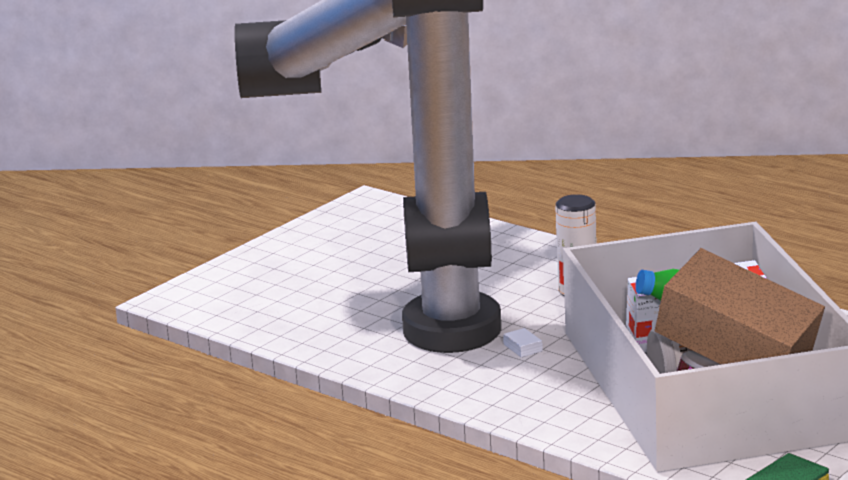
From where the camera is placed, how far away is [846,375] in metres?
2.393

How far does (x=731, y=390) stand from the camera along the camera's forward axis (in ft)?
7.768

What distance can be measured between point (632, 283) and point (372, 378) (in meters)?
0.347

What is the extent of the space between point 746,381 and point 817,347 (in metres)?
0.215

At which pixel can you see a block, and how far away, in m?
(522, 342), 2.680 m

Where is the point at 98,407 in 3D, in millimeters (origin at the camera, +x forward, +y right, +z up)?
(4317, -668, -344)

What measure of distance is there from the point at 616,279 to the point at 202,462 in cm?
157.6

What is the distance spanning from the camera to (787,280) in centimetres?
262.1

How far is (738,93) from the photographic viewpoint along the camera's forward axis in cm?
535.0

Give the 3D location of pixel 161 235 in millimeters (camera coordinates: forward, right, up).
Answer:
(5139, -641, 11)

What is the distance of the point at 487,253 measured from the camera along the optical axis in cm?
266.4

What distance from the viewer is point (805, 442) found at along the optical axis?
95.10 inches

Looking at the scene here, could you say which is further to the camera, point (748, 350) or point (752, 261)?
point (752, 261)

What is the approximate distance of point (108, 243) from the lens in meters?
5.111

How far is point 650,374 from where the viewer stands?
7.739 feet

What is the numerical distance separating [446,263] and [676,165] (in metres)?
2.786

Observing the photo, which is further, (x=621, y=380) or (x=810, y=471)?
(x=621, y=380)

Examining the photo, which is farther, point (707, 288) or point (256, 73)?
point (256, 73)
